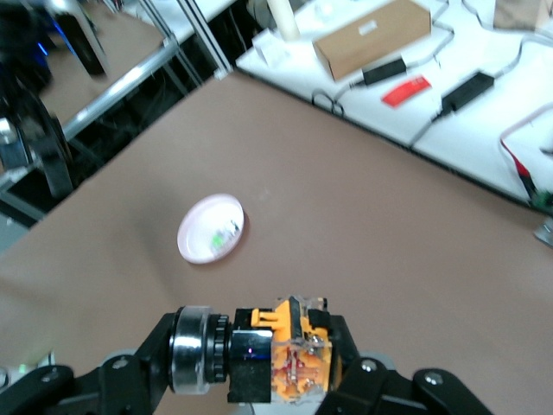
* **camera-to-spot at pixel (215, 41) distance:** 49 inches.
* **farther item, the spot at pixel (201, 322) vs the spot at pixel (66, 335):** The spot at pixel (66, 335).
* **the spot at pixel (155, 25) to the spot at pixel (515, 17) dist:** 59 inches.
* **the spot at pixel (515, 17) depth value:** 31 inches.
